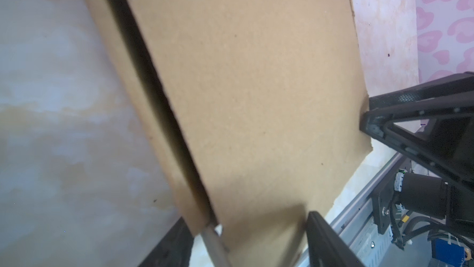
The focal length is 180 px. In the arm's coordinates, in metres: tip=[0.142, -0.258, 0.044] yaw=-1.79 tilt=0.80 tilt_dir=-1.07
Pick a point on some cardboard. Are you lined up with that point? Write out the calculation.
Cardboard: pixel (246, 27)
Where the gripper would land if it went straight down: (248, 223)
Offset right in the picture: about -0.016 m
Offset up in the picture: about 0.084 m
Picture right, in the arm's axes = (cos(yaw), sin(yaw)) = (cos(-1.79), sin(-1.79)) = (-0.217, -0.976)
Picture up, in the arm's axes = (-sin(yaw), cos(yaw)) = (0.976, -0.217)
Move = offset right * picture right + offset up * picture up = -0.016 * (-0.217, -0.976) + 0.084 * (0.976, -0.217) = (0.085, -0.003) m
Goal = tip + move = (0.142, -0.258) + (0.085, -0.003) = (0.227, -0.261) m
Distance to move = sqrt(0.085^2 + (-0.003)^2) = 0.085 m
Lined up (within 0.02 m)? 0.085 >= 0.02, so no
